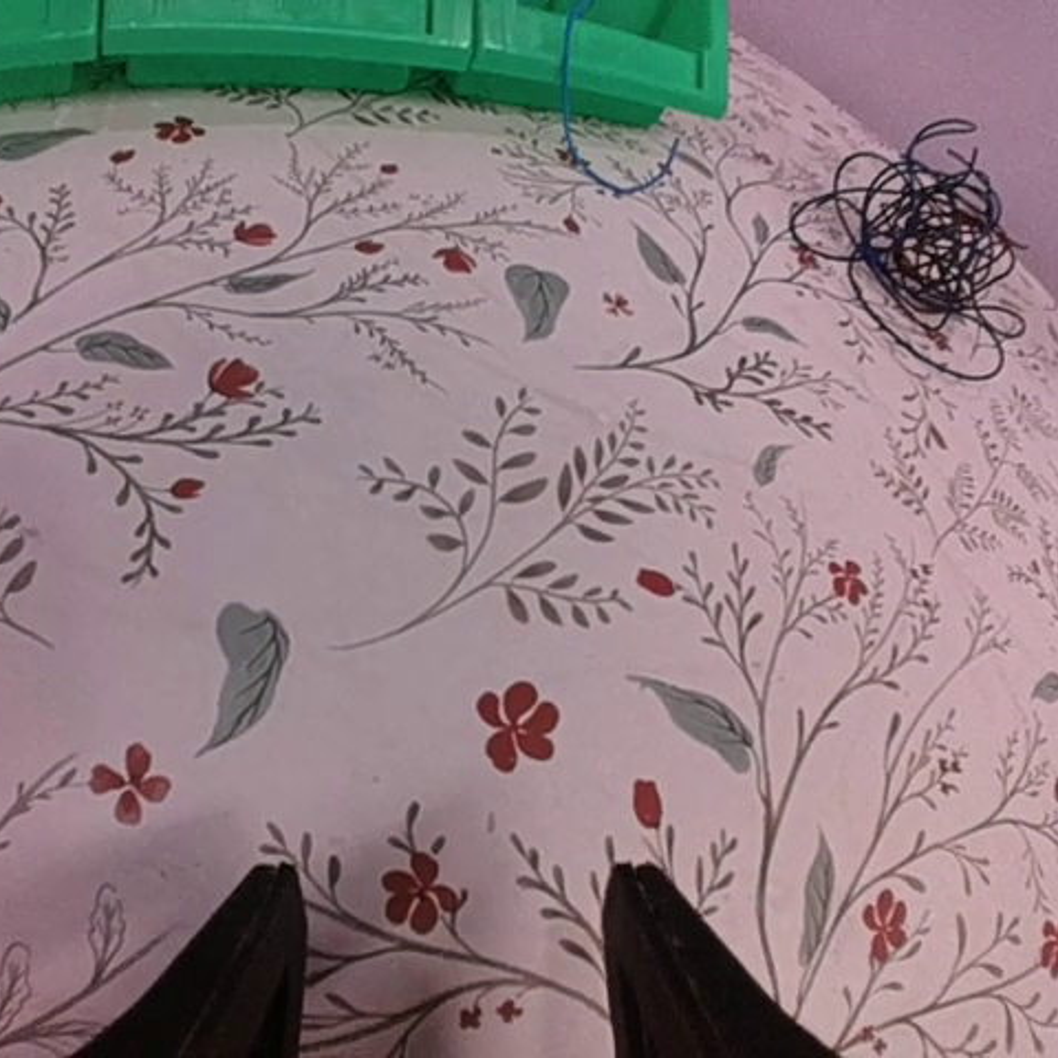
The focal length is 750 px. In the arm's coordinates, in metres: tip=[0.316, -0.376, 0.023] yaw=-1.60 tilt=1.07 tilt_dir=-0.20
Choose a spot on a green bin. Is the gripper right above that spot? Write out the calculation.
Green bin: at (364, 45)
Going straight down, the gripper lands at: (418, 909)
Offset right in the image ≈ -0.035 m
Offset up in the image ≈ 0.231 m
Image right, in the arm's axes = (cos(yaw), sin(yaw)) = (cos(-1.60), sin(-1.60)) = (-0.029, -1.000)
Image up, in the arm's axes = (-sin(yaw), cos(yaw)) = (1.000, -0.029)
Move = offset right * image right + offset up * image up = -0.035 * (-0.029, -1.000) + 0.231 * (1.000, -0.029) = (0.232, 0.028) m
Goal = tip + move = (0.316, -0.376) + (0.232, 0.028) = (0.548, -0.348) m
Length of the move = sqrt(0.232^2 + 0.028^2) = 0.234 m
Lined up (within 0.02 m)? 0.234 >= 0.02, so no
